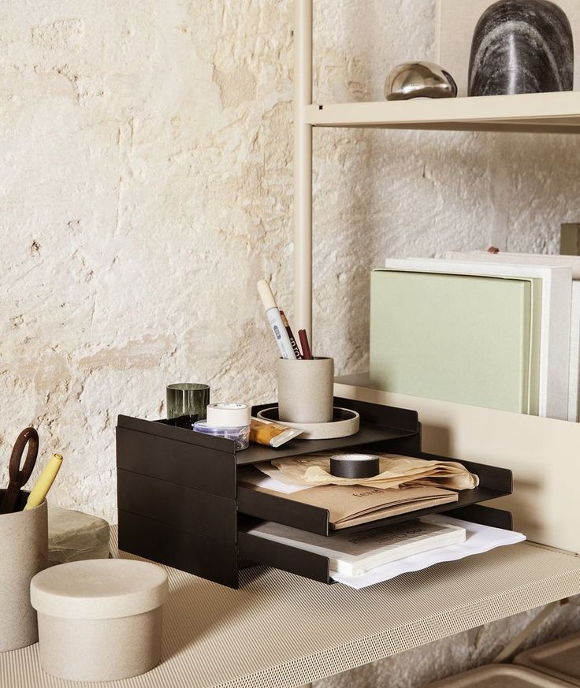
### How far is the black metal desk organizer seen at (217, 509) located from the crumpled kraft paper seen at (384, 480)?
0.18m

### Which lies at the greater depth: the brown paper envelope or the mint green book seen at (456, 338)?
The mint green book

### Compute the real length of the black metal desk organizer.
0.44m

